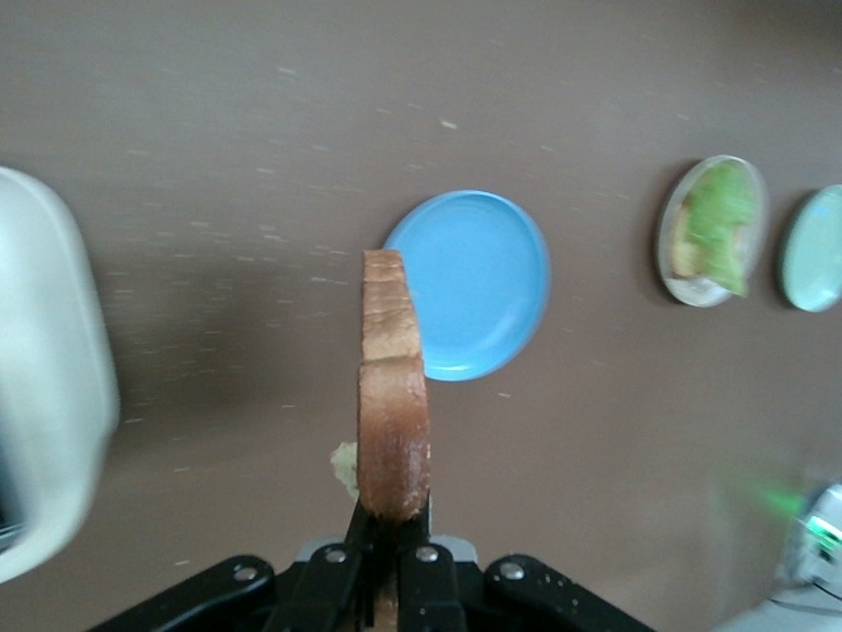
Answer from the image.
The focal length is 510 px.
### Tell me: the bread at pixel (392, 420) or the blue plate at pixel (471, 249), which is nearer the camera?
The bread, I think.

### How wide is the bread at pixel (392, 420) where the fingers would close on it?
About 0.018 m, judging by the image.

